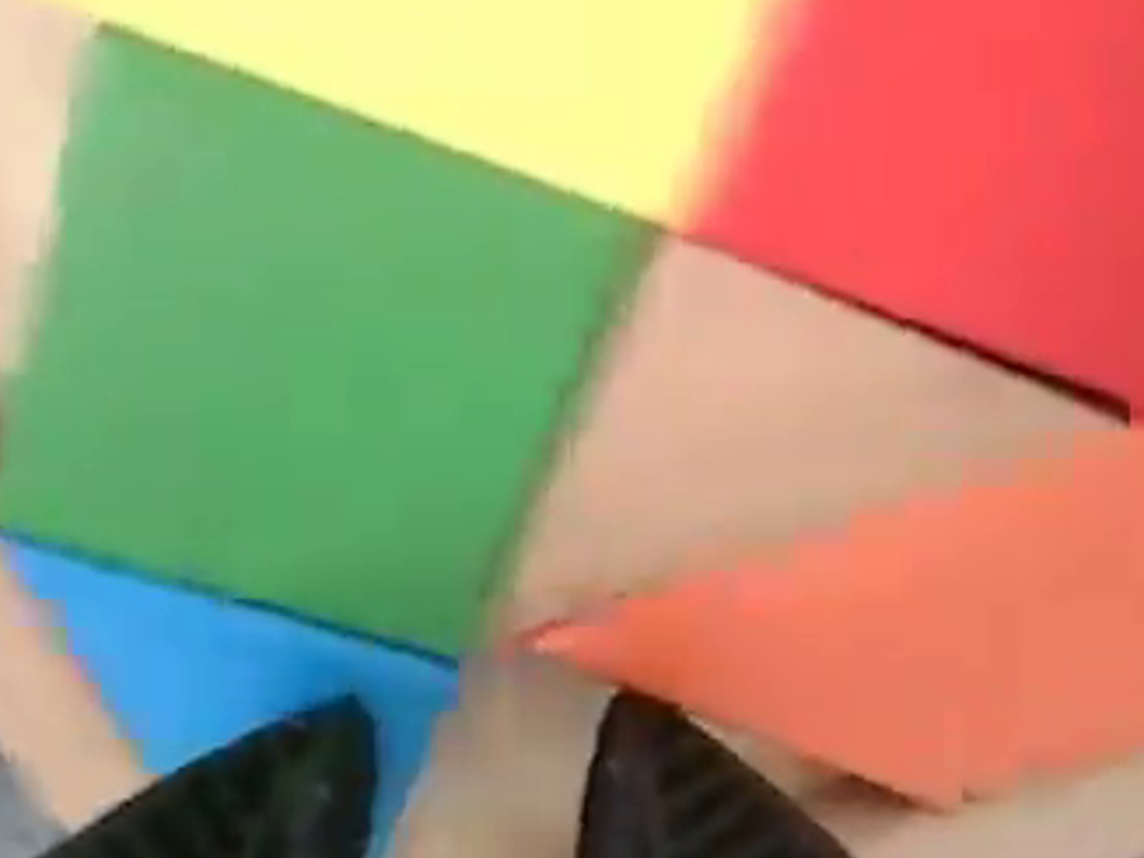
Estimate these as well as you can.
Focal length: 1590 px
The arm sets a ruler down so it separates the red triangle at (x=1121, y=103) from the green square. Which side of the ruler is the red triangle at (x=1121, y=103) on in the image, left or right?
right
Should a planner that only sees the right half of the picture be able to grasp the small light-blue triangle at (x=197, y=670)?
no
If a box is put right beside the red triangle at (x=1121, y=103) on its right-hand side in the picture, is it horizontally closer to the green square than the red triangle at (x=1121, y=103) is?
no
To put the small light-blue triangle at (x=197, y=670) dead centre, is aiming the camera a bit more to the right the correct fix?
no
